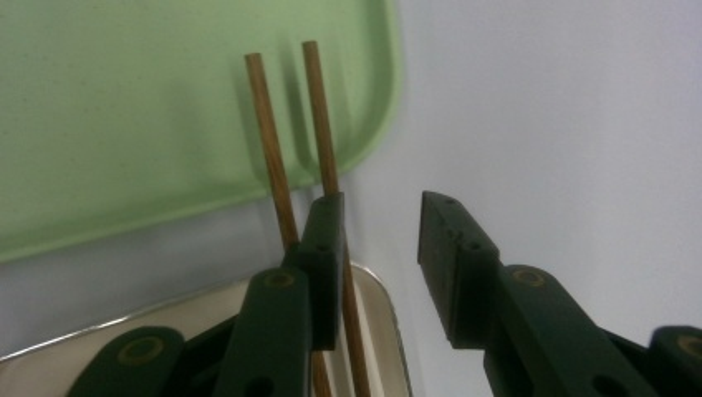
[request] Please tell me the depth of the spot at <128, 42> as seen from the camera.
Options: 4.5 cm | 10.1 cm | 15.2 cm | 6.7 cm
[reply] 10.1 cm
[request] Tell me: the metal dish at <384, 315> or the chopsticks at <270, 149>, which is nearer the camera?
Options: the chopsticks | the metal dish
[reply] the chopsticks
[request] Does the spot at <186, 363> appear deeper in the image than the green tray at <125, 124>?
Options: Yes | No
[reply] No
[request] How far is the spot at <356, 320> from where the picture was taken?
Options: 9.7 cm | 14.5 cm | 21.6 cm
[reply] 14.5 cm
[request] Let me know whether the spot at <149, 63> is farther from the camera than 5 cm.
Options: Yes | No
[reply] Yes
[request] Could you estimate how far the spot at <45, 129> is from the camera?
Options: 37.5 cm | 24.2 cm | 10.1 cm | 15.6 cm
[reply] 10.1 cm
